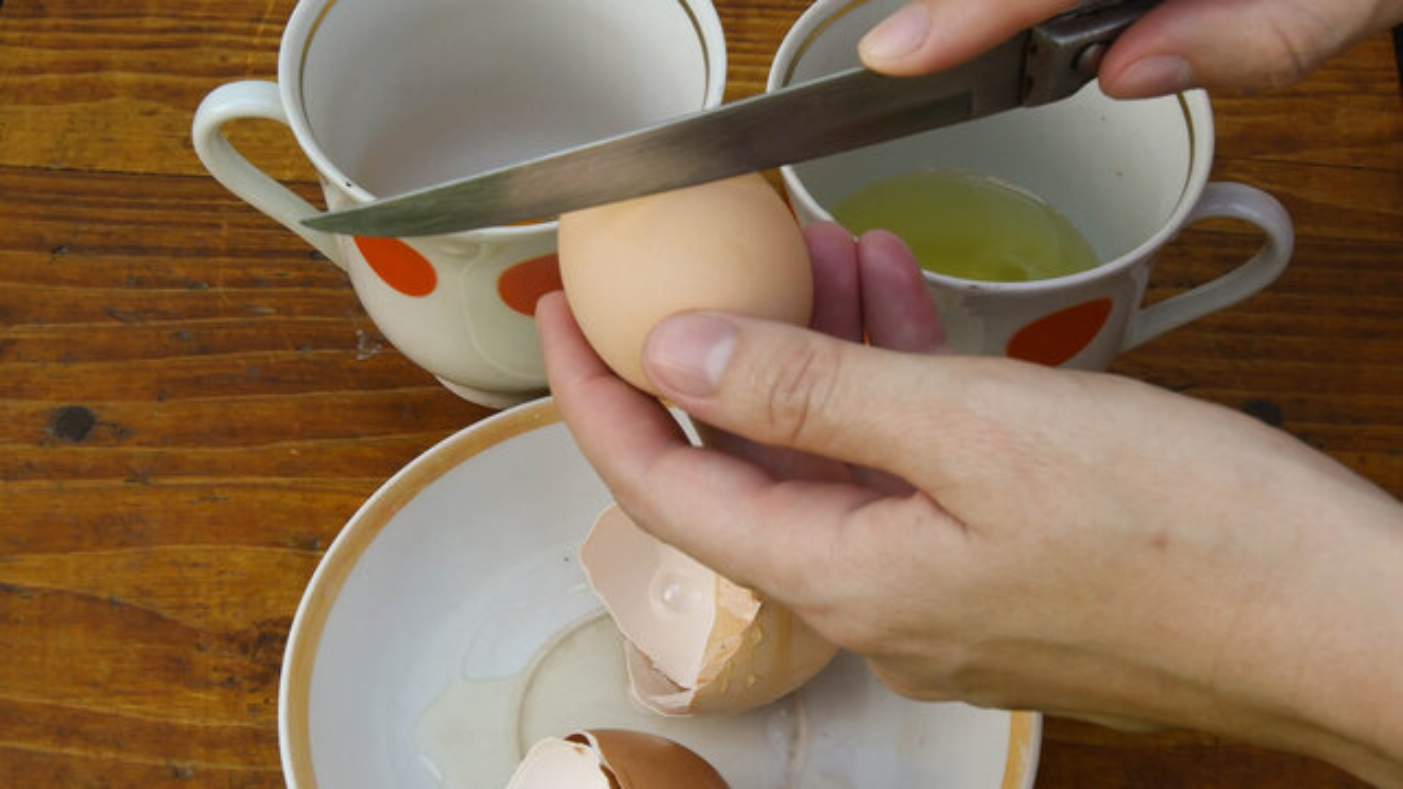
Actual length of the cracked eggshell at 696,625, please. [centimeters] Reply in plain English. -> At its longest, the cracked eggshell at 696,625 measures roughly 5.1 cm.
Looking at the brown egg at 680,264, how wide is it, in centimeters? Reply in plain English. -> The brown egg at 680,264 has a width of 4.2 cm.
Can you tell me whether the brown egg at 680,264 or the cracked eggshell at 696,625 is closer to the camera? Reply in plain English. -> Of the brown egg at 680,264 and the cracked eggshell at 696,625, the camera is closer to the brown egg.
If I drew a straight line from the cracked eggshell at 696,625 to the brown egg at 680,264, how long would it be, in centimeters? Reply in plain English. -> The cracked eggshell at 696,625 and the brown egg at 680,264 sit about 9.5 cm from each other.
